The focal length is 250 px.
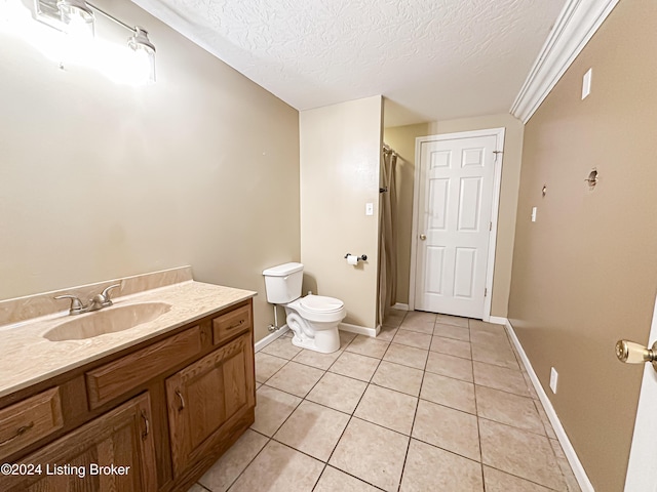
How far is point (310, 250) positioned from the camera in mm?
2732

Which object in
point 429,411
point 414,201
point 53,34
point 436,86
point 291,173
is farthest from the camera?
point 414,201

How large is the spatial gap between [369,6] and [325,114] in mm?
1229

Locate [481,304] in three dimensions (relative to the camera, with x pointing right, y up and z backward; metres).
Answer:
(1.75, -0.67, -2.90)

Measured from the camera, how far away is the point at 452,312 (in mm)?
3047

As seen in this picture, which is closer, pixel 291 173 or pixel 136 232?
pixel 136 232

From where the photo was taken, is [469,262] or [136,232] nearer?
[136,232]

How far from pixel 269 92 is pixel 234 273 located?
1.57m

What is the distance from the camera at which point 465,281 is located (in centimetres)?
294

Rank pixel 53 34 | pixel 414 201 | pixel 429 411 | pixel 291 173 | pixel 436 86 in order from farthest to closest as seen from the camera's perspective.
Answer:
1. pixel 414 201
2. pixel 291 173
3. pixel 436 86
4. pixel 429 411
5. pixel 53 34

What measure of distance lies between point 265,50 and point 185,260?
57.2 inches

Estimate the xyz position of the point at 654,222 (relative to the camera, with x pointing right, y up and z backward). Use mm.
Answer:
(1043, 74, -816)

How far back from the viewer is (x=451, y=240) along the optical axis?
2959 mm

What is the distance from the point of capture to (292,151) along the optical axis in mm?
2531

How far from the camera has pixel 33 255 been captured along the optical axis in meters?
1.03

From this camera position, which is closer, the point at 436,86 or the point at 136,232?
the point at 136,232

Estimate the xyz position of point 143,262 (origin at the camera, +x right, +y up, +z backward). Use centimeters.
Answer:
(-101, -9, -139)

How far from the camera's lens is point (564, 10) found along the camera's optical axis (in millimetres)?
1276

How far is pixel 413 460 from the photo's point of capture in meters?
1.26

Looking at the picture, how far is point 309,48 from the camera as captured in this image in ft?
5.33

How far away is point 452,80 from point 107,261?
8.38 ft

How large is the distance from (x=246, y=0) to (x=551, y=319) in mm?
2469

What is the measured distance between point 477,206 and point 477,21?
1.82m
